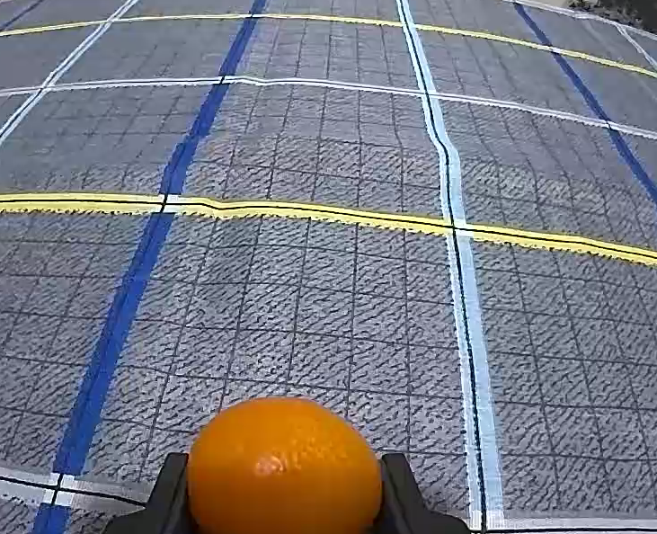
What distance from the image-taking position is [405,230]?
0.623 feet

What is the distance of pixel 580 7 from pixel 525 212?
61.3 centimetres

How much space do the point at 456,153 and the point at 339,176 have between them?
0.055 metres

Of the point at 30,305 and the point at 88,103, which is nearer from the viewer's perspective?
the point at 30,305

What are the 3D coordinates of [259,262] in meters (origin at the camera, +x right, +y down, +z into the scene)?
(-0.022, -0.002, 0.175)

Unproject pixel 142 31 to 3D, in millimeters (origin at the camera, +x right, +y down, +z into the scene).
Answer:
(-118, -158, 327)

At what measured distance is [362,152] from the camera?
0.224 m

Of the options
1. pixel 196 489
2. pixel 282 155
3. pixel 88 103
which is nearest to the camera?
pixel 196 489

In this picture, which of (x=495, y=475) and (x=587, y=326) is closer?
(x=495, y=475)

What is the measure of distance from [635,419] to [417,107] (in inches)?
6.84

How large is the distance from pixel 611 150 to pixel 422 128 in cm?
10.0

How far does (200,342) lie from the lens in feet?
0.493

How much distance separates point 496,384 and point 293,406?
0.221 ft

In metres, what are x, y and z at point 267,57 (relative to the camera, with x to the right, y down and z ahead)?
(-0.032, -0.117, 0.292)

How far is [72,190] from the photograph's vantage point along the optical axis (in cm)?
19.9

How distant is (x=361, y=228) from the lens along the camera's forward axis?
0.189m

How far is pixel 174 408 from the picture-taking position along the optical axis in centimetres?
13.5

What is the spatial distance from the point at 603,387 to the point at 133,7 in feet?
1.283

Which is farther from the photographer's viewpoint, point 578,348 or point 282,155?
point 282,155

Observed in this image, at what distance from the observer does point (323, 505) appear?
0.303 ft

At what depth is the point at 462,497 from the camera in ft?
0.399

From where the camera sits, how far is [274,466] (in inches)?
3.69

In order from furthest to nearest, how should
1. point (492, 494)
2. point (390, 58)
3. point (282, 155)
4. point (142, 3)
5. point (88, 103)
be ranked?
point (142, 3) → point (390, 58) → point (88, 103) → point (282, 155) → point (492, 494)
